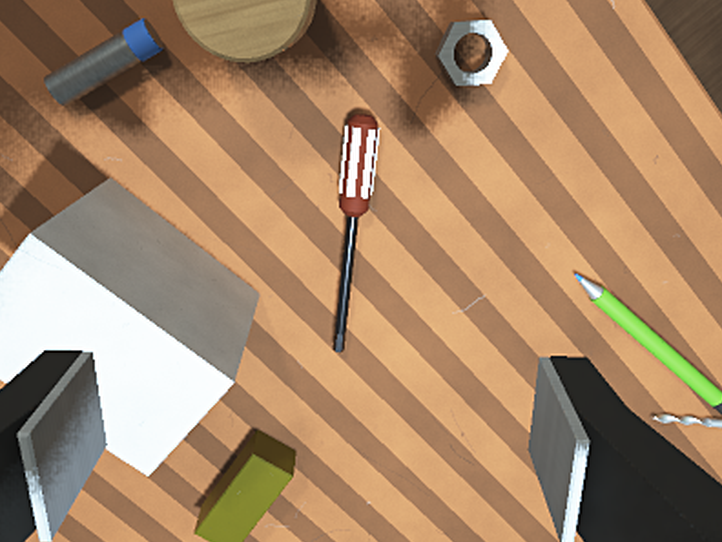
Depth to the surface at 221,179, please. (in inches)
13in

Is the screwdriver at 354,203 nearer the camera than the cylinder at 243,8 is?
No

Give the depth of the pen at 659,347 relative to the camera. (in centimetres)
36cm

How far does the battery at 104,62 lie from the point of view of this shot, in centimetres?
30cm

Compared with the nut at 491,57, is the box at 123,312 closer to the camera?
Yes

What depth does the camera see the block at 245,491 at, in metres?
0.36m

